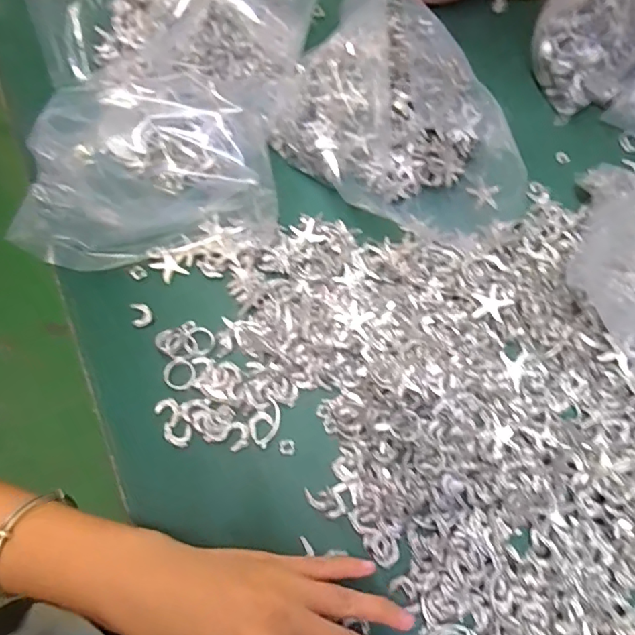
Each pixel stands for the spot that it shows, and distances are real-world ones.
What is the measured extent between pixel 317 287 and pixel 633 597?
0.291 m

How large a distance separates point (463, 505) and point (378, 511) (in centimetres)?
5.6

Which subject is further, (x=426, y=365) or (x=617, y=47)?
(x=617, y=47)

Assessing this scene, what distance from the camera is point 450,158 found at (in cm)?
42.9

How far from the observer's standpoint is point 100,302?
1.297 feet

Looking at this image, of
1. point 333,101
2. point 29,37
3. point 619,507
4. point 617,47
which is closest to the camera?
point 619,507

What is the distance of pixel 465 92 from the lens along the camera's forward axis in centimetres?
41.6

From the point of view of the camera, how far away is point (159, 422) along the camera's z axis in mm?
364

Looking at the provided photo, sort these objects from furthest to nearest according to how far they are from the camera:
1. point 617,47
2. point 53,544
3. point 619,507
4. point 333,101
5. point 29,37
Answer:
1. point 29,37
2. point 617,47
3. point 333,101
4. point 619,507
5. point 53,544

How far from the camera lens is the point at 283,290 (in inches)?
15.80

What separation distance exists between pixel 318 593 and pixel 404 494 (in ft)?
0.269

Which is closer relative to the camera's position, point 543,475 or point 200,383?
point 543,475

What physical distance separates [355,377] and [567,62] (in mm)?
343

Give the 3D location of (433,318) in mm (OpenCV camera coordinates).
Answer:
(86, 1, 386)

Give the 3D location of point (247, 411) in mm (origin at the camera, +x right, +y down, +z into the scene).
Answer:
(-49, 66, 365)

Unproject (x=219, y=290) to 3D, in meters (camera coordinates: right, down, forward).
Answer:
(-0.074, -0.020, 0.409)

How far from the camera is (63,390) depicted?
1.261 meters

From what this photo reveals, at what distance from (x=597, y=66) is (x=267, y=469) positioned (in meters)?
0.441

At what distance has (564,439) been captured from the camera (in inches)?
13.21

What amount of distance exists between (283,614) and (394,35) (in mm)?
404

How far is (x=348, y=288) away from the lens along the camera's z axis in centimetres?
39.7

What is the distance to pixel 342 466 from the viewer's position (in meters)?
0.347

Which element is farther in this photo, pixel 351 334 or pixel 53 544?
pixel 351 334
